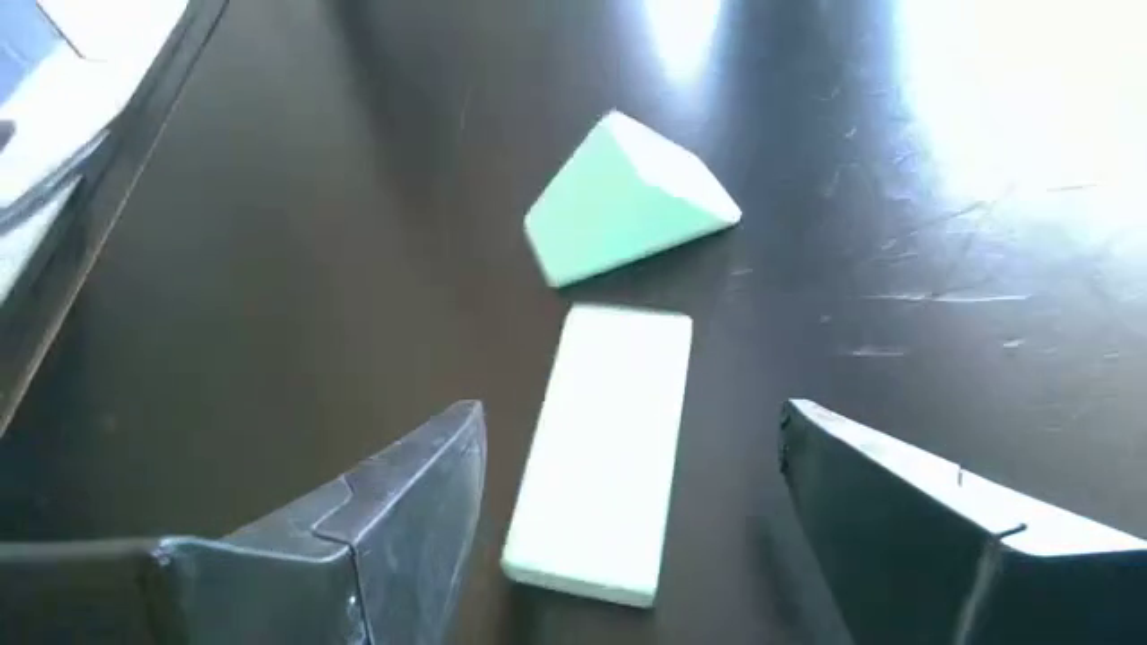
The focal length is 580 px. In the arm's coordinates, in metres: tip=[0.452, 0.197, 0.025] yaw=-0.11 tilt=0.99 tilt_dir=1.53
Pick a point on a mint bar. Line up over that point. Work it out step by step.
Mint bar: at (603, 447)
Where the gripper would land: (642, 457)
Error right in the picture ≈ -0.008 m
Error up in the picture ≈ 0.002 m
Picture right, in the arm's axes = (cos(yaw), sin(yaw)) = (cos(-0.11), sin(-0.11)) = (0.994, -0.110)
Picture up, in the arm's axes = (-sin(yaw), cos(yaw)) = (0.110, 0.994)
Move = error right * picture right + error up * picture up = -0.008 * (0.994, -0.110) + 0.002 * (0.110, 0.994) = (-0.008, 0.003) m
Target = tip + move = (0.452, 0.197) + (-0.008, 0.003) = (0.444, 0.200) m
Distance to move = sqrt((-0.008)^2 + 0.003^2) = 0.009 m
Lined up to begin with (within 0.02 m)? 0.009 < 0.02, so yes
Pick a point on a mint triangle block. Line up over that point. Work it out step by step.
Mint triangle block: at (626, 197)
Where the gripper would land: (642, 457)
Error right in the picture ≈ 0.000 m
Error up in the picture ≈ 0.069 m
Picture right, in the arm's axes = (cos(yaw), sin(yaw)) = (cos(-0.11), sin(-0.11)) = (0.994, -0.110)
Picture up, in the arm's axes = (-sin(yaw), cos(yaw)) = (0.110, 0.994)
Move = error right * picture right + error up * picture up = 0.000 * (0.994, -0.110) + 0.069 * (0.110, 0.994) = (0.008, 0.069) m
Target = tip + move = (0.452, 0.197) + (0.008, 0.069) = (0.460, 0.266) m
Distance to move = sqrt(0.008^2 + 0.069^2) = 0.069 m
Lined up to begin with (within 0.02 m)? 0.069 >= 0.02, so no
